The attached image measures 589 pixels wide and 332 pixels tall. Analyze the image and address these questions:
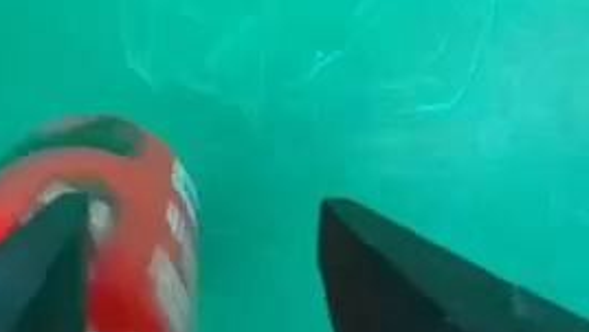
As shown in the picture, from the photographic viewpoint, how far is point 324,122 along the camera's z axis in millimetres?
232

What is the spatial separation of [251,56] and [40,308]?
165 mm

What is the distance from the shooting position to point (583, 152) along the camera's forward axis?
0.241 metres

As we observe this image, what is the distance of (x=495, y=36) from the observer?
235 millimetres

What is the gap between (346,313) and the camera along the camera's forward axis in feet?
0.329

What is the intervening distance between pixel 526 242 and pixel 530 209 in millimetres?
10

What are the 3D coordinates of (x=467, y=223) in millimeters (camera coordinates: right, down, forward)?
(52, 17, 239)

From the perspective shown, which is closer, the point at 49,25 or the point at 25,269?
the point at 25,269

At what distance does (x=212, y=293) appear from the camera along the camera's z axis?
0.765 ft

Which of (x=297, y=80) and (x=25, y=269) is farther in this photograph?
(x=297, y=80)

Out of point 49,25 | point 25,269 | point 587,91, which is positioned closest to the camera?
point 25,269

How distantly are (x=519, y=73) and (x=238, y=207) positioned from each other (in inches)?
3.79

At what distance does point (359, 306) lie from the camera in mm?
96

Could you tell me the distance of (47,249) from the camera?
81 mm

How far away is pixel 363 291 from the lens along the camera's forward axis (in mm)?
94

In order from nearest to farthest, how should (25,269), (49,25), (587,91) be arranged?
(25,269) < (49,25) < (587,91)

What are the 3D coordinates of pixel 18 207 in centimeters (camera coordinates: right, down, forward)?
(-4.6, 0.7, 11.4)

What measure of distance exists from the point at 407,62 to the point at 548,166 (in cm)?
5.3

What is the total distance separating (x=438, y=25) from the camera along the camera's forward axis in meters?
0.233

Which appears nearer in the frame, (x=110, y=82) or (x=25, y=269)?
(x=25, y=269)

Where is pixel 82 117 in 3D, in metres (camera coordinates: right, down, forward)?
(-0.068, -0.015, 0.223)

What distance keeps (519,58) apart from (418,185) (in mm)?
50

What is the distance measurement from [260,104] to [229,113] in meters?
0.010
